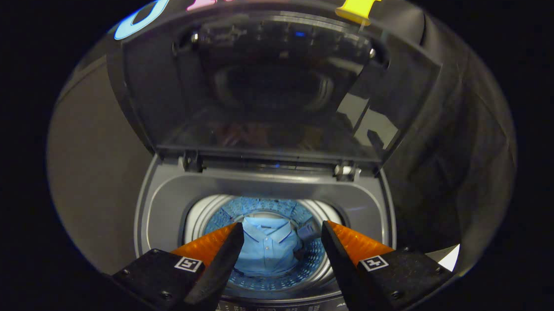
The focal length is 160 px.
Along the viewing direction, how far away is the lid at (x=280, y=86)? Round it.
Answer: 16 cm
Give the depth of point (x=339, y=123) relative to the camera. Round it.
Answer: 19 cm
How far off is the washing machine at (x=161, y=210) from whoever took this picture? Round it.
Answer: 19 cm
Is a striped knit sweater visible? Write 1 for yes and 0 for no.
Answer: 0
